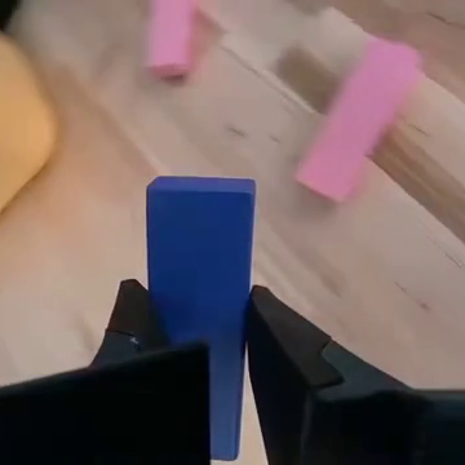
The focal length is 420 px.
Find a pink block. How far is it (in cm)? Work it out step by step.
Pixel: (380, 83)
Edges: (316, 192), (402, 44)
Size in the image = √((402 − 316)² + (192 − 44)²) = 171 px
True size ≈ 7.8 cm
Depth = focal length × true size / size in the image = 420 × 7.8 / 171 = 19.2 cm
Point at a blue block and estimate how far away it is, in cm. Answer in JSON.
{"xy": [199, 207], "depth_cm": 9.4}
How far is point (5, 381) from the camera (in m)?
0.303
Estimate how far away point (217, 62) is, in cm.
24.8
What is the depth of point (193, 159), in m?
0.249
